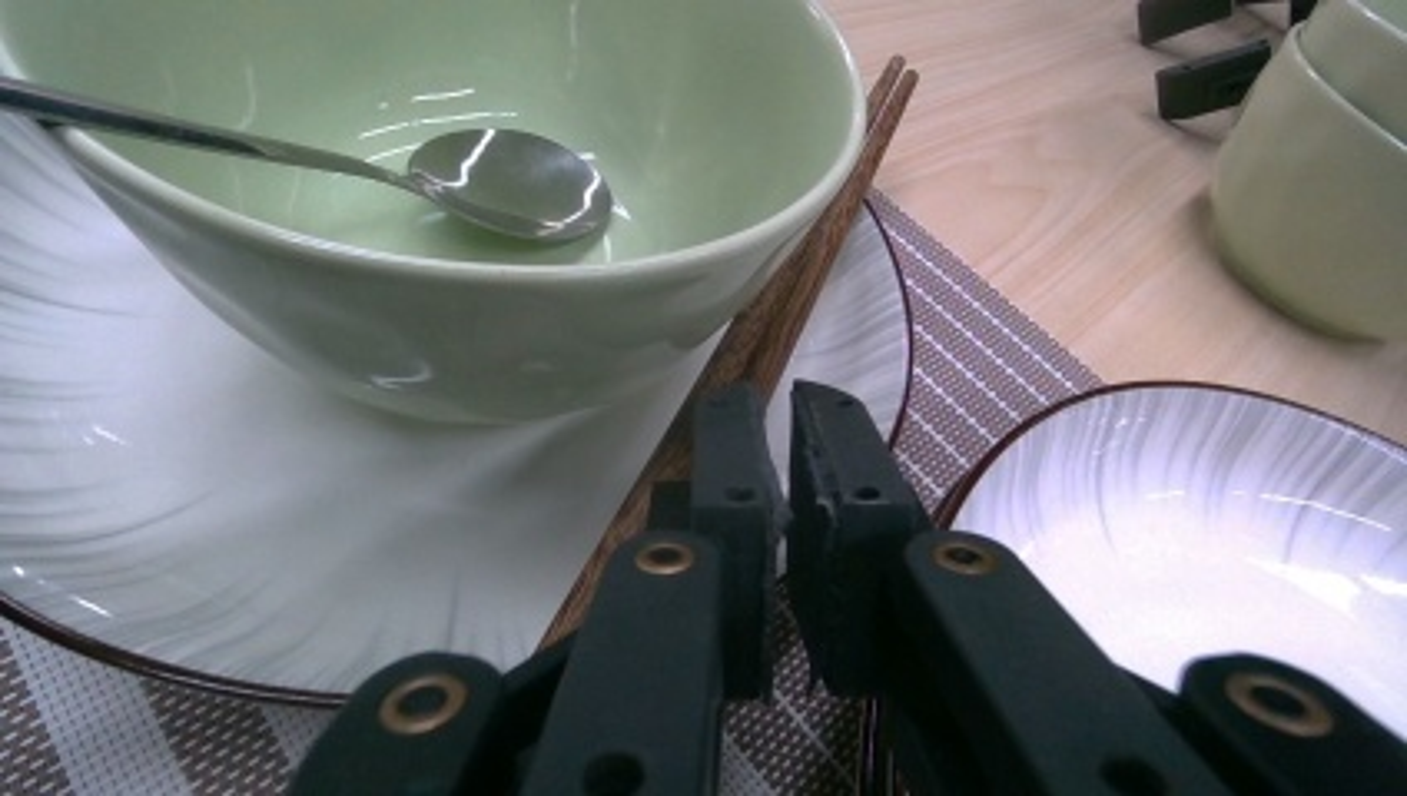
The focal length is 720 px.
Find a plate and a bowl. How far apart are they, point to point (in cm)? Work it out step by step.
Plate: at (267, 538), depth ≈ 12.6 cm
Bowl: at (1312, 164), depth ≈ 21.7 cm
Gap in the image plane ≈ 27.9 cm
Depth gap = 21.7 - 12.6 = 9.1 cm
Distance = √(gap in the image plane² + depth gap²) = √(27.9² + 9.1²) = 29.3 cm
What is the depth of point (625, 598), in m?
0.065
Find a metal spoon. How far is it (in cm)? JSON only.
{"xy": [506, 177], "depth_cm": 16.1}
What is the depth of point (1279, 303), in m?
0.251
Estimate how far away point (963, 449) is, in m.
0.180
